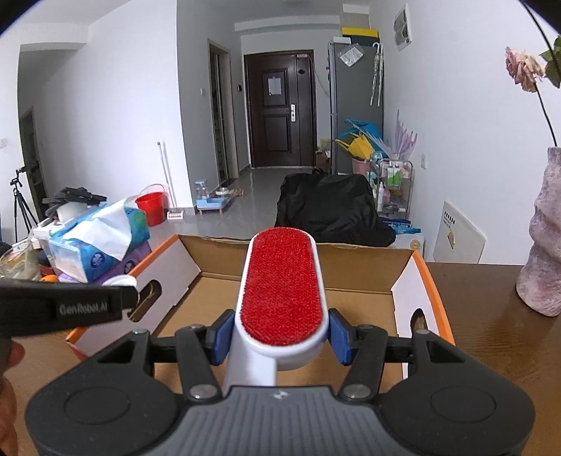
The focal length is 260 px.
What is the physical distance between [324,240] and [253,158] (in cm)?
359.0

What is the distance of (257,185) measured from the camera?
3.514 m

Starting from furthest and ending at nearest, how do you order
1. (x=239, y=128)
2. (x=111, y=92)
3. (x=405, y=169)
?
1. (x=239, y=128)
2. (x=111, y=92)
3. (x=405, y=169)

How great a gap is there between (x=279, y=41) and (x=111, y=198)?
3572mm

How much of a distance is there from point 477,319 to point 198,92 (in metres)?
3.114

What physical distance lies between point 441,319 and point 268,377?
0.169 m

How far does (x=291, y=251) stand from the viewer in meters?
0.173

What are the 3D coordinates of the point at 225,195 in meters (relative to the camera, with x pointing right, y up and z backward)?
(-0.633, 0.656, -2.860)

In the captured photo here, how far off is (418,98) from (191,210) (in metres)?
2.377

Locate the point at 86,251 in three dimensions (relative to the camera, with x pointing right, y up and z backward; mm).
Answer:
(-239, 2, -254)

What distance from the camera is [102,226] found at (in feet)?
0.961

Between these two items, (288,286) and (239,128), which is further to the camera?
(239,128)

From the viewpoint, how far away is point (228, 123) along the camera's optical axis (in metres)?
3.445

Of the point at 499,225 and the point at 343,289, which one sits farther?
the point at 499,225

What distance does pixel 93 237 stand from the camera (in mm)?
272

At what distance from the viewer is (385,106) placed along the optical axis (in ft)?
7.195

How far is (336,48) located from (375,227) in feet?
7.006

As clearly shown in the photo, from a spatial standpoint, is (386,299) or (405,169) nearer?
(386,299)

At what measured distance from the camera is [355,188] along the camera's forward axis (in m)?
1.297

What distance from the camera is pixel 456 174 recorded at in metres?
1.004

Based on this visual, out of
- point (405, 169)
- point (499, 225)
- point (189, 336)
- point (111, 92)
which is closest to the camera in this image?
point (189, 336)

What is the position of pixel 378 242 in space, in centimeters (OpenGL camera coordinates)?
(43.4, 4.8, -112.0)

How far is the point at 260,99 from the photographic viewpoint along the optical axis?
3.930m
